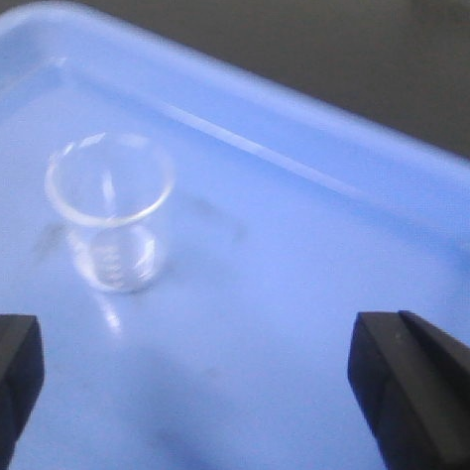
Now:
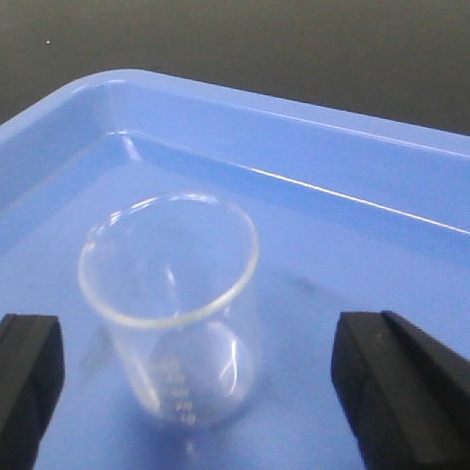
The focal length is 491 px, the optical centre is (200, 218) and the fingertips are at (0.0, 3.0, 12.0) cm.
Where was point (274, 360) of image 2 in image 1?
[178, 254]
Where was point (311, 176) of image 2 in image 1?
[217, 119]
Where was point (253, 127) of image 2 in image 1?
[172, 74]
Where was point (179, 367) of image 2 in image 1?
[114, 251]
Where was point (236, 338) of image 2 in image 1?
[154, 237]
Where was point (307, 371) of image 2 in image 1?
[200, 262]
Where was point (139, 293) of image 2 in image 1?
[87, 199]
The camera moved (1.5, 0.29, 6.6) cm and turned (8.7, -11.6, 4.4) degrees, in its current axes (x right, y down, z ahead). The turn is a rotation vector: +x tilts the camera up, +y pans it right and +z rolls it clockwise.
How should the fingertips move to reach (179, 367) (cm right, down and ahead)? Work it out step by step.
Same point in image 1: (114, 251)
Lens distortion: small
Corrected for the turn = (114, 251) rotated by (-8.7, 11.6, -4.4) degrees = (219, 329)
Shift in x = 219 - 179 = 40 px
Pixels from centre = 219 - 200 = 19 px
Depth = (focal length * move right - pixels from centre * move ahead) / shift = (491 * 1.5 - 19 * 6.6) / 40 = (736.5 - 125.4) / 40 = 611.1 / 40 = 15.3 cm
Right of the camera = (x - centre x) * depth / focal length = (179 - 200) * 15.3 / 491 = -0.7 cm
Down from the camera = (y - centre y) * depth / focal length = (367 - 218) * 15.3 / 491 = 4.6 cm
From the fingertips = (right, down, depth) - fingertips = (-0.7, 4.6, 15.3) - (0.0, 3.0, 12.0) = (-0.7, 1.6, 3.3) cm
Would closing now pinch that exact spot? no
